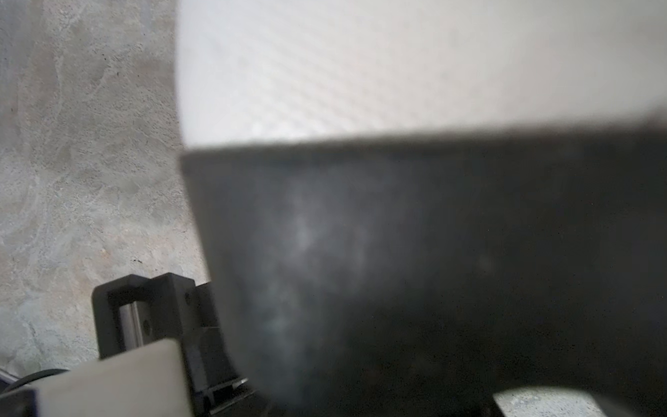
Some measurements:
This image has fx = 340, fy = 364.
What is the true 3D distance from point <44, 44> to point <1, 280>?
About 0.256 m.

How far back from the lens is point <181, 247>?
About 0.340 m.

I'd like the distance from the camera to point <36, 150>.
About 0.375 m.

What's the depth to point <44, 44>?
About 0.345 m.

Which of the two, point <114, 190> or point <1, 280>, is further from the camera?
Point <1, 280>.

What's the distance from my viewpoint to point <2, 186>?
About 0.401 m.

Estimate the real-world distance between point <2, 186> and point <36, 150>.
About 0.066 m.

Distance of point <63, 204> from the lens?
About 0.378 m.

